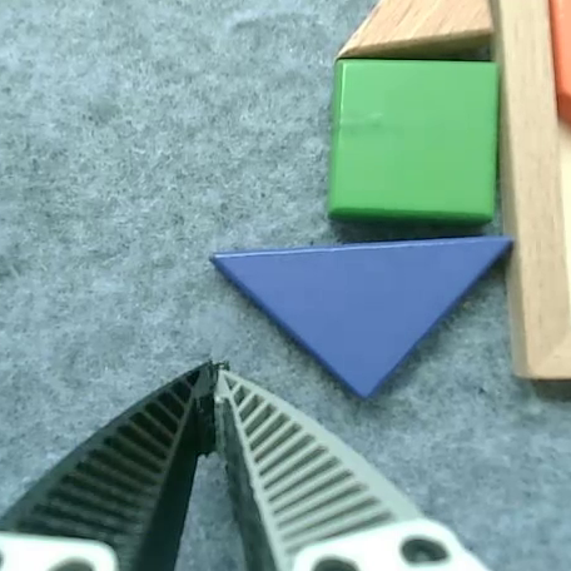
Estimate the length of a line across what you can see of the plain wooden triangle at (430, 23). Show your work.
Actual size ≈ 2.6 cm
Edges: (362, 23), (491, 23)
Size in pixels = 491 - 362 = 129 px
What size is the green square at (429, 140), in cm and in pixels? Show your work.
Actual size ≈ 3.3 cm
Edges: (333, 136), (496, 143)
Size in pixels = sqrt((496 - 333)^2 + (143 - 136)^2) = 163 px
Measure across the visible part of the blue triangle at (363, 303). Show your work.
Actual size ≈ 3.1 cm
Edges: (360, 245), (370, 395)
Size in pixels = sqrt((370 - 360)^2 + (395 - 245)^2) = 150 px
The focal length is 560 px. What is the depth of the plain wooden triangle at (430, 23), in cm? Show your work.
Depth = focal length * actual size / size in pixels = 560 * 2.6 / 129 = 11.3 cm
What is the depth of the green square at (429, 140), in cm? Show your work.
Depth = focal length * actual size / size in pixels = 560 * 3.3 / 163 = 11.3 cm
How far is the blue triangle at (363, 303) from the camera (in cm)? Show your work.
Depth = focal length * actual size / size in pixels = 560 * 3.1 / 150 = 11.6 cm
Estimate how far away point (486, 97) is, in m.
0.117
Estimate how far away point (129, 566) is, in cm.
7.5
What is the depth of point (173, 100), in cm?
13.2
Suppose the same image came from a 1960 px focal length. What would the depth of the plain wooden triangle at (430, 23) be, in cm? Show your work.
Depth = focal length * actual size / size in pixels = 1960 * 2.6 / 129 = 39.5 cm
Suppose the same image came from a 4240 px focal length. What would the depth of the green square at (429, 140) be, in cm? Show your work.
Depth = focal length * actual size / size in pixels = 4240 * 3.3 / 163 = 85.8 cm
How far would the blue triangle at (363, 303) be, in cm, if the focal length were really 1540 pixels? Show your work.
Depth = focal length * actual size / size in pixels = 1540 * 3.1 / 150 = 31.8 cm
